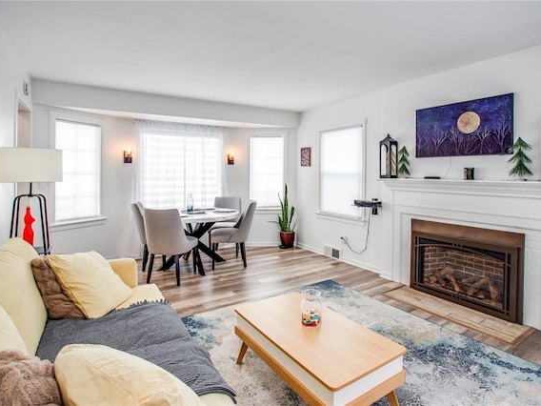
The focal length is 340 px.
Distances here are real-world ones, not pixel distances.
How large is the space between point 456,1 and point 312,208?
13.4 ft

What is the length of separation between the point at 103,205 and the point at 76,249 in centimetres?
74

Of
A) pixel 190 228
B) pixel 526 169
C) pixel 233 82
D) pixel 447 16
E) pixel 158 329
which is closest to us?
pixel 158 329

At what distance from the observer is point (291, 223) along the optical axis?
6473 millimetres

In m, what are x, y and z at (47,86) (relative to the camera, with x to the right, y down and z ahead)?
(-2.79, -1.46, 4.33)

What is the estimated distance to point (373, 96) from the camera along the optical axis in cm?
462

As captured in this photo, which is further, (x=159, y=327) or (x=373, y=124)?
(x=373, y=124)

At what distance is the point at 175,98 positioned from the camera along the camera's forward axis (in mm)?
5097

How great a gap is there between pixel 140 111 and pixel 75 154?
1139 millimetres

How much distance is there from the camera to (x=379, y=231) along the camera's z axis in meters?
4.60

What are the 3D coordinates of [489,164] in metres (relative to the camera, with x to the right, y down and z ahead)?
(2.21, -0.39, 3.31)

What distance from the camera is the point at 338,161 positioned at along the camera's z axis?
5.42 m

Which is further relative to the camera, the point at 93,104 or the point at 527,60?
the point at 93,104

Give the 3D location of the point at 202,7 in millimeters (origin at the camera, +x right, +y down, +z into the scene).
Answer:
(-476, -1376, 2384)

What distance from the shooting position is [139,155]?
548cm

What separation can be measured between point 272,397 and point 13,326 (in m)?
1.41

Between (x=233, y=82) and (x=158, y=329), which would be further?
(x=233, y=82)

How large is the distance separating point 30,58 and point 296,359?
3869mm

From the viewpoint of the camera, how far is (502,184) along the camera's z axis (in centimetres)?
306

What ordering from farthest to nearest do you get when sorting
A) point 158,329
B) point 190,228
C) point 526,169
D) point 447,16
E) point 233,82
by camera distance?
point 190,228 > point 233,82 > point 526,169 > point 447,16 > point 158,329

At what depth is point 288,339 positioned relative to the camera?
6.57 ft

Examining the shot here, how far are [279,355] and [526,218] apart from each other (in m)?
2.60

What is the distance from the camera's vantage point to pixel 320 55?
328 cm
